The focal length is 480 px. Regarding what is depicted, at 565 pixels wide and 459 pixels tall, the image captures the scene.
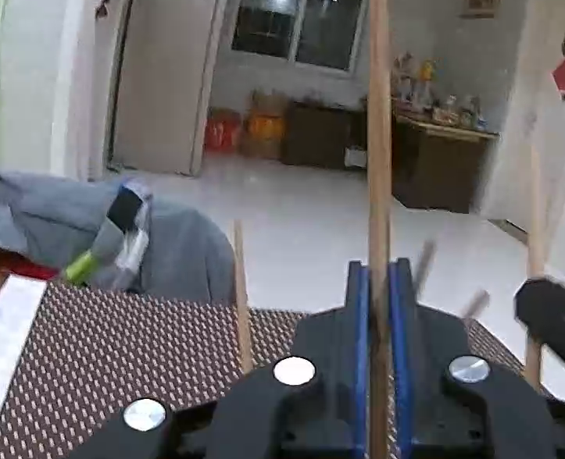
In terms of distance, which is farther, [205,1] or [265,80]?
[265,80]

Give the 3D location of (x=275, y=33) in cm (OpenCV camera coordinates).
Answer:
(-11.4, -195.5, 457.7)

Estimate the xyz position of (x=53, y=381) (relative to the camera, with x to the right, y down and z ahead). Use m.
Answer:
(-0.218, 0.147, 0.400)

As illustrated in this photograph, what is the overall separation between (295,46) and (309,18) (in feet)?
1.069

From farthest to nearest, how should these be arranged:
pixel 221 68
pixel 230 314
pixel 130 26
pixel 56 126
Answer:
pixel 221 68
pixel 130 26
pixel 56 126
pixel 230 314

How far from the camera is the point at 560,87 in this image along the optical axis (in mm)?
3214

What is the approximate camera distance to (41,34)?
1868mm

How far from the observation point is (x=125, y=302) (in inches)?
22.03

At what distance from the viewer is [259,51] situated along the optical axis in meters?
4.620

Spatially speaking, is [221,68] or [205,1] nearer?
[205,1]

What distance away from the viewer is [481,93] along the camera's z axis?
158.17 inches

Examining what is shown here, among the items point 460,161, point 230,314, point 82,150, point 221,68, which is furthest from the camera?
point 221,68

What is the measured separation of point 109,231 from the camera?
2.083 feet

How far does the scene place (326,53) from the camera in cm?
471.9

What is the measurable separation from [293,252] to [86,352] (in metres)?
2.347

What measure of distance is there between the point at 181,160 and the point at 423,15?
3003mm

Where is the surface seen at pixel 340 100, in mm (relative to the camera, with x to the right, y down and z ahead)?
(597, -1360, 4916)

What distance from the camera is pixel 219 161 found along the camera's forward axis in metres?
4.349

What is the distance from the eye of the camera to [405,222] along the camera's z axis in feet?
11.734

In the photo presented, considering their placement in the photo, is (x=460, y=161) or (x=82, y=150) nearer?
(x=82, y=150)

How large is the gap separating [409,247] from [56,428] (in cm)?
295.5

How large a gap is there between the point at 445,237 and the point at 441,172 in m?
0.719

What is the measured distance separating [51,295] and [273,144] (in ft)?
14.253
